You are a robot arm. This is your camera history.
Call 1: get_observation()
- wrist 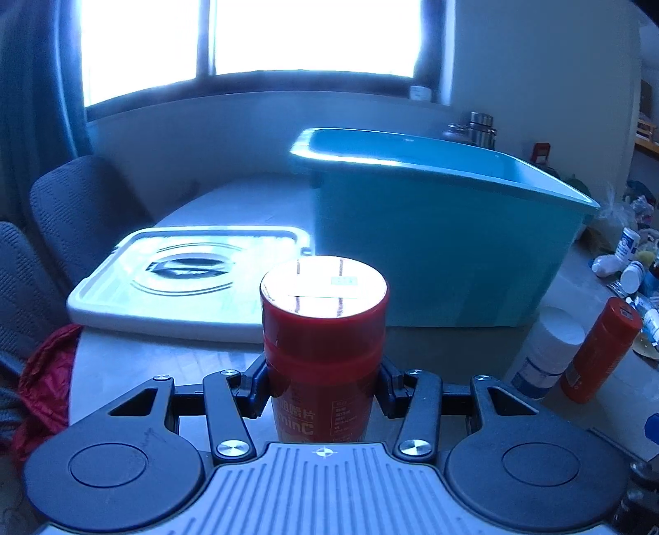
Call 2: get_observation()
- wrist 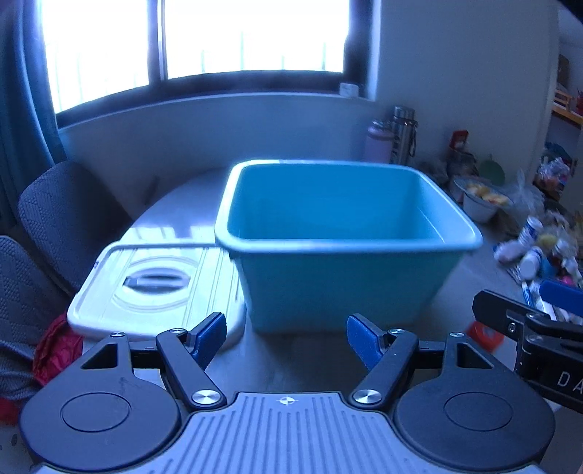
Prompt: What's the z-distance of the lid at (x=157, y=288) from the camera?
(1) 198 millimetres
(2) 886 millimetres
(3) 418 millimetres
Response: 3

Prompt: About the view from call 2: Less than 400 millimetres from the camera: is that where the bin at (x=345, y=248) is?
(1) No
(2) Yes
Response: 2

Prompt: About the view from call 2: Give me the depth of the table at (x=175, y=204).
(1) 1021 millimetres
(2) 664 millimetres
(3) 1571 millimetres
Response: 2

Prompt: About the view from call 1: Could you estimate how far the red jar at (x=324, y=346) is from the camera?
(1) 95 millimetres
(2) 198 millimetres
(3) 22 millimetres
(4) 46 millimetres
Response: 1

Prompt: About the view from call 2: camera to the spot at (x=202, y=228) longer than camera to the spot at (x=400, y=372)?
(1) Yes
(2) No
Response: 1

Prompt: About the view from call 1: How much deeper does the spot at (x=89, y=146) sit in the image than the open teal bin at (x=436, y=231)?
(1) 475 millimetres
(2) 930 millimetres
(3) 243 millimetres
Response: 1

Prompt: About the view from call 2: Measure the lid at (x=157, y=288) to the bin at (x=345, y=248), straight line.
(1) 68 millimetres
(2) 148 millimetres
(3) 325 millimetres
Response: 3

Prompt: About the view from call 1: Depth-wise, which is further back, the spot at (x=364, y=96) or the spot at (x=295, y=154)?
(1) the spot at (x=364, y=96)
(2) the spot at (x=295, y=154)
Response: 1

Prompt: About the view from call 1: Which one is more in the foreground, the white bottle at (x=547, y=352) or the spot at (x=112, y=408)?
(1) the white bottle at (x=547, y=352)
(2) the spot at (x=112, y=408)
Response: 2

